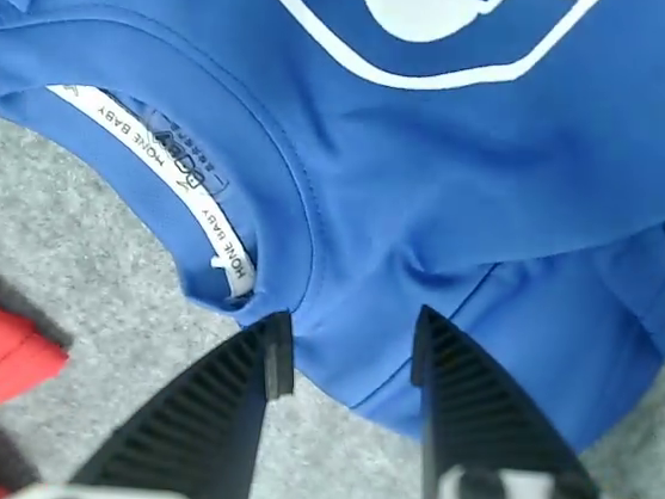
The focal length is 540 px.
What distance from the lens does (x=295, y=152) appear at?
0.181 meters

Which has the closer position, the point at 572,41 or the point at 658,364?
the point at 572,41

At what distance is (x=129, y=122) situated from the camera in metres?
0.180

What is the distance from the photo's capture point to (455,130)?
0.178 metres

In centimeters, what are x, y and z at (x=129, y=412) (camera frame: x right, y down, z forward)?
(-8.4, 6.8, 22.5)

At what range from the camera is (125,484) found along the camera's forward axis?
8.0 cm

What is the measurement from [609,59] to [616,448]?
0.153m

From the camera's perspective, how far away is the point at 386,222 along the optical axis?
0.609 ft

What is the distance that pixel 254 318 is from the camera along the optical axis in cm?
19.9

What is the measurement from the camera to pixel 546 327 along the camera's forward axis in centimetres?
19.4

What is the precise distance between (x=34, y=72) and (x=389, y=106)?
116mm

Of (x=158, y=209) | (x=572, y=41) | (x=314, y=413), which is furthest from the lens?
(x=314, y=413)

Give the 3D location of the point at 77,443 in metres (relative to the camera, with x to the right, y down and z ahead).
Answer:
(-0.109, 0.083, 0.231)

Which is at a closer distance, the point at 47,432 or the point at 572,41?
the point at 572,41

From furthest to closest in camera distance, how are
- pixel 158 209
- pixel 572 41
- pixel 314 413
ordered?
pixel 314 413, pixel 158 209, pixel 572 41

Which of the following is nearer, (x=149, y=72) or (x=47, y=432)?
(x=149, y=72)

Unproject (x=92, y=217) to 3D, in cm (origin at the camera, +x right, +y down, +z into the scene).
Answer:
(-8.7, -1.1, 19.3)

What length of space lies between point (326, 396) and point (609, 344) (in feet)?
0.352

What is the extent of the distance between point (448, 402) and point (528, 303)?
0.108 m

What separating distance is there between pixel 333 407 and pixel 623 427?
0.382 ft

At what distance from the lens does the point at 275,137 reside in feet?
0.583

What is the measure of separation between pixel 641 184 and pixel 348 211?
97mm

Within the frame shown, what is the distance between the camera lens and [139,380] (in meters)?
0.219
